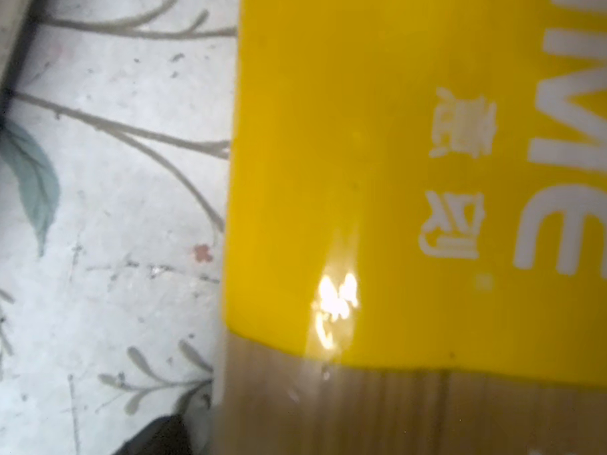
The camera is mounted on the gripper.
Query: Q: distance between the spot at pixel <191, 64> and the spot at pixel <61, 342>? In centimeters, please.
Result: 6.2 centimeters.
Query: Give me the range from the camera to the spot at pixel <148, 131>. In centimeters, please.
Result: 9.9 centimeters.
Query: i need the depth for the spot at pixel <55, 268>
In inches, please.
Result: 4.3 inches.
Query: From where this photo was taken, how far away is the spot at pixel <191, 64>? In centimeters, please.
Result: 9.5 centimeters.
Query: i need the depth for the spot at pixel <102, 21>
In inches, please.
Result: 3.8 inches.
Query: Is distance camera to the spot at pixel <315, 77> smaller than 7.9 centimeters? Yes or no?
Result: Yes.
